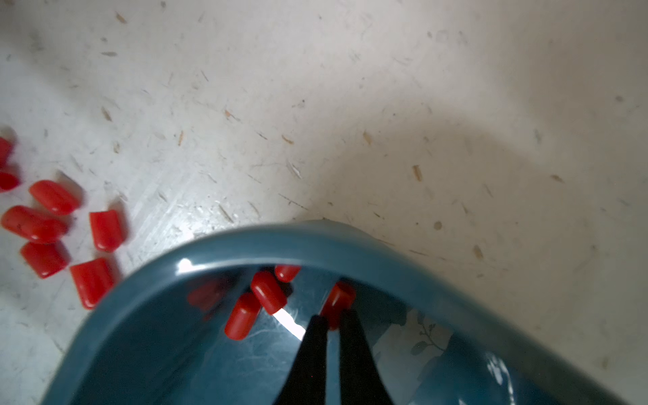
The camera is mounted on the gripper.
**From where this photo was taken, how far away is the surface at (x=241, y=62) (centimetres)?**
Looks like 10.1 centimetres.

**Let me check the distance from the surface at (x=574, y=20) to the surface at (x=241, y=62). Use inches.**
Roughly 5.6 inches in a straight line.

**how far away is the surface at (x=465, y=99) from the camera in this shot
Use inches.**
I'd estimate 3.9 inches.

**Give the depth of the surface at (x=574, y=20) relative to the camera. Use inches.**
Estimated at 3.7 inches.

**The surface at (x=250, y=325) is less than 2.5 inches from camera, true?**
no

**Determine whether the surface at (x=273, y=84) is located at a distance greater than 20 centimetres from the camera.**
no

